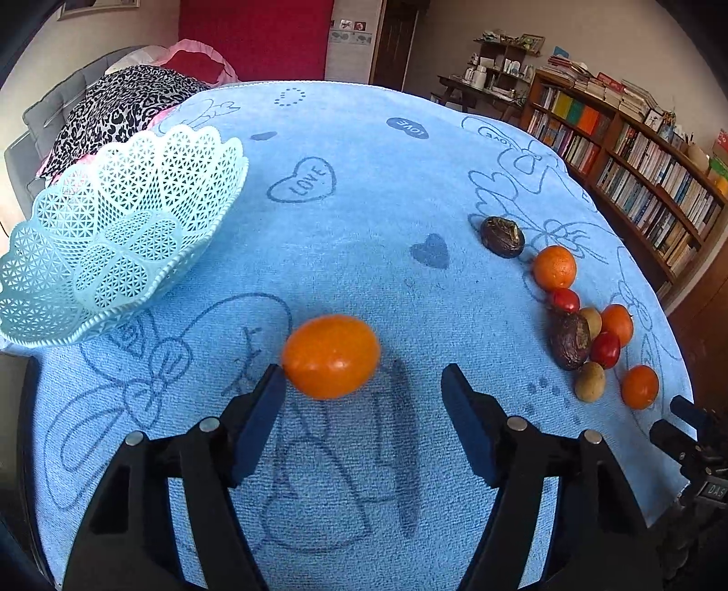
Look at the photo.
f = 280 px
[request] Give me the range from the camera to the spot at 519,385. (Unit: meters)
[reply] 0.141
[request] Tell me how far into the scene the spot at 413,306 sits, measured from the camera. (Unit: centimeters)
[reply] 16.6
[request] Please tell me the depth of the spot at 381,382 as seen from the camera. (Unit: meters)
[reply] 0.134
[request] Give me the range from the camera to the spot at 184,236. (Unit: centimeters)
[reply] 17.0
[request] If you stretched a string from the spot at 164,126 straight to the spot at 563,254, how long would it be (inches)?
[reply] 20.4
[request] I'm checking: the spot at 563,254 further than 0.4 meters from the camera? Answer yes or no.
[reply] no
